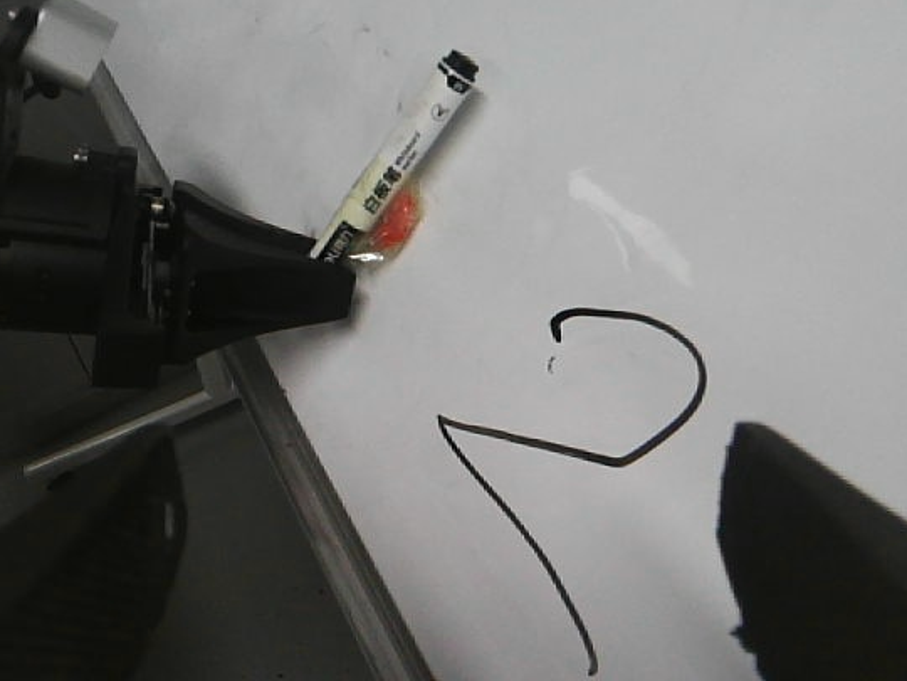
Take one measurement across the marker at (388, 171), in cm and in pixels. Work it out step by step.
Actual size ≈ 9.8 cm
Endpoints: (326, 260), (468, 58)
Apparent size = √((468 − 326)² + (260 − 58)²) = 247 px
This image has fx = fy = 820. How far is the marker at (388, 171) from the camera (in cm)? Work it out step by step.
Distance = focal length × actual size ÷ apparent size = 820 × 9.8 ÷ 247 = 32.5 cm
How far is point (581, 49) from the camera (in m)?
0.301
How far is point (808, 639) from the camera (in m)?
0.093
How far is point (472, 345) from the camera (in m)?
0.307
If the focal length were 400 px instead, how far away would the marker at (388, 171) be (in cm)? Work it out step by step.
Distance = focal length × actual size ÷ apparent size = 400 × 9.8 ÷ 247 = 15.9 cm
